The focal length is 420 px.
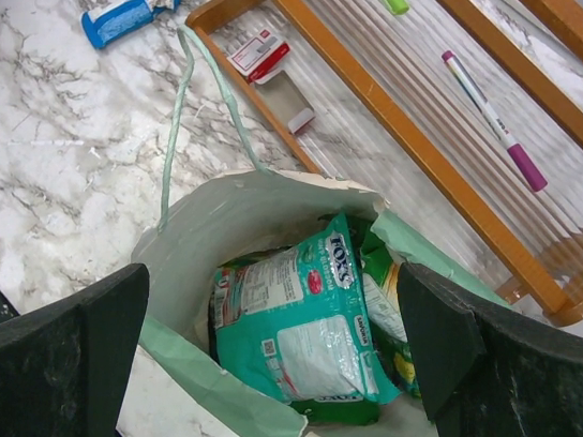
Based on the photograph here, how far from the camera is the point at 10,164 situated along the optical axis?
495 millimetres

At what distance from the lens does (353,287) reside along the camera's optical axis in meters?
0.305

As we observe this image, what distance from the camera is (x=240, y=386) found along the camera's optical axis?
216 millimetres

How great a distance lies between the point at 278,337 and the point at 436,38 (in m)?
0.451

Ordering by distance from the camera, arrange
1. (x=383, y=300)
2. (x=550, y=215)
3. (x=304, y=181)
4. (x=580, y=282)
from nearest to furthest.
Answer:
(x=304, y=181) < (x=383, y=300) < (x=580, y=282) < (x=550, y=215)

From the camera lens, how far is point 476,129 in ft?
1.719

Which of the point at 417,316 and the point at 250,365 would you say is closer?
the point at 417,316

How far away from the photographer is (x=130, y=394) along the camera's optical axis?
0.438 m

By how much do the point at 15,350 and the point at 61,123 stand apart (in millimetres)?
511

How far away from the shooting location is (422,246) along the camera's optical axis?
246 mm

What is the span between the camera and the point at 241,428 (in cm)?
22.0

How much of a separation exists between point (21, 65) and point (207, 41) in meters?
0.239

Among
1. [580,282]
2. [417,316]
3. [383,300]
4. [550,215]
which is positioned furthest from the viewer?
[550,215]

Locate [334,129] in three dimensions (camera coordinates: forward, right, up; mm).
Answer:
(518, 53, 110)

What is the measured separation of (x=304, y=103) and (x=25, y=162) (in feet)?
1.117

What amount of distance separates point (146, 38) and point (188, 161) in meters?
0.182

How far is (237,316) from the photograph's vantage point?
1.137 feet

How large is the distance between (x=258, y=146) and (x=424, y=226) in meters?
0.218

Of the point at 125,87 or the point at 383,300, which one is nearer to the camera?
the point at 383,300

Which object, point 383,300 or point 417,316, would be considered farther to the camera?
point 383,300

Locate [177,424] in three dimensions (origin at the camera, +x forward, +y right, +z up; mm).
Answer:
(432, -118, -212)

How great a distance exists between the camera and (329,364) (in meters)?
0.299

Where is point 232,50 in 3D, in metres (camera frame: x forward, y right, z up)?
(0.541, -0.076, 0.216)
